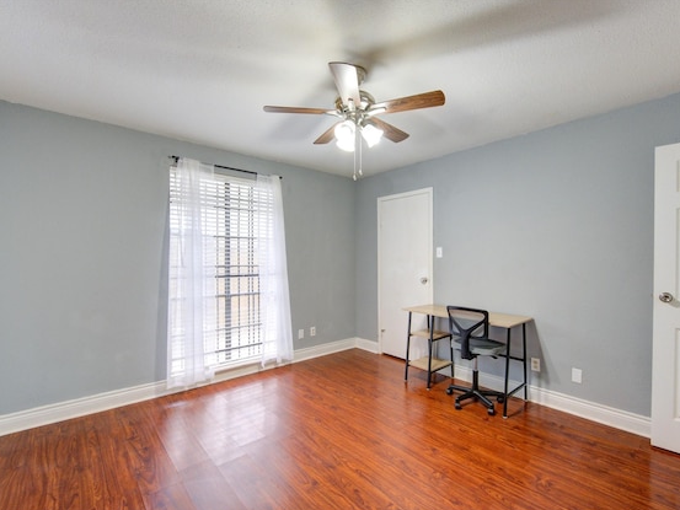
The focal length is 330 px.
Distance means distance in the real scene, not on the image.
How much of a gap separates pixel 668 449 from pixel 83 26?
14.3 feet

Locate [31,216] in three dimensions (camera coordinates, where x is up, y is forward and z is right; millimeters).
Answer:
(295, 2678, -2404)

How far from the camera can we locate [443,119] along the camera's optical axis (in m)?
2.77

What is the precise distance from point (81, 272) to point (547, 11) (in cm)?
369

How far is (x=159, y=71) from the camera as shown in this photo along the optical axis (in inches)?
85.1

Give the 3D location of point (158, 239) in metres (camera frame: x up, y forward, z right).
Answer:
(0.15, 3.23, -1.74)

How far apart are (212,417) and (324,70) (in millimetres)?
2792

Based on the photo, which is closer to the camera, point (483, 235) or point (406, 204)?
point (483, 235)

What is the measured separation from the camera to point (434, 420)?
104 inches

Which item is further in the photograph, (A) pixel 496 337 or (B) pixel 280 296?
(B) pixel 280 296

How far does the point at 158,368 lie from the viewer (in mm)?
3231

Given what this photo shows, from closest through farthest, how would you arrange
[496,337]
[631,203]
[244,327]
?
[631,203] → [496,337] → [244,327]

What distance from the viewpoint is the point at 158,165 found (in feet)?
10.7

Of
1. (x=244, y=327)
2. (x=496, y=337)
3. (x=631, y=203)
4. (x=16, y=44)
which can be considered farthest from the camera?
(x=244, y=327)

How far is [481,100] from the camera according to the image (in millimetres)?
2429

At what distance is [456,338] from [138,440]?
2.66 metres

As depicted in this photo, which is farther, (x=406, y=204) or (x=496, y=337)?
(x=406, y=204)

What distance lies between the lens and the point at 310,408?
2.90m

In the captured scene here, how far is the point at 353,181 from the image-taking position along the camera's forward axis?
4.83 meters

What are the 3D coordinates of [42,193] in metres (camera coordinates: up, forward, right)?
(0.49, 2.72, -2.36)

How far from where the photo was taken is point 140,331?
3141mm

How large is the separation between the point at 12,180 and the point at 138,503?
250 centimetres

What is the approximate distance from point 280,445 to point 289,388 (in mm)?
1017
